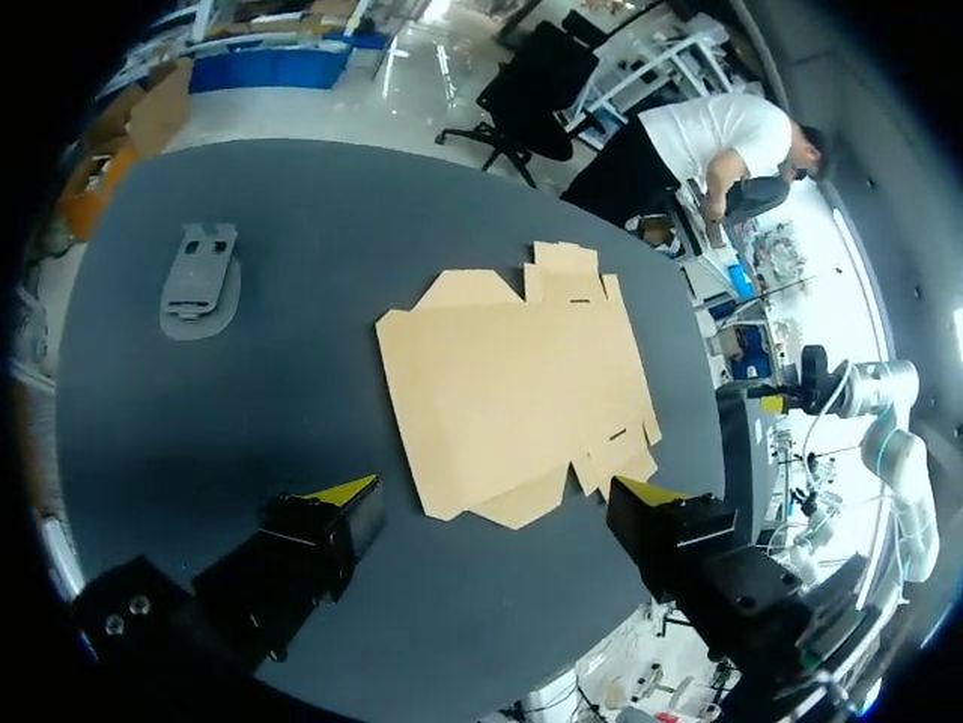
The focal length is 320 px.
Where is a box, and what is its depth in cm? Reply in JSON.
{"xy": [510, 392], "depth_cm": 32.5}
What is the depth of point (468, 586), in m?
0.247
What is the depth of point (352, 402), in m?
0.237
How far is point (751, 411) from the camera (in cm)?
100.5
